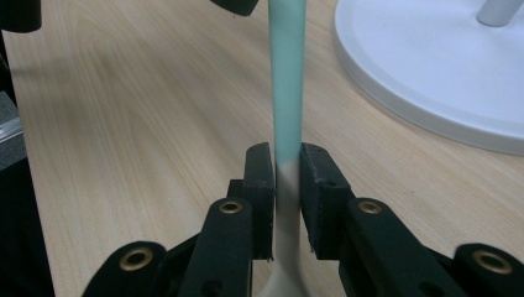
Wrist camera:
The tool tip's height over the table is 0.031 m.
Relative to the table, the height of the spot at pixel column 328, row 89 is 0.000 m.
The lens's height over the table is 0.128 m.
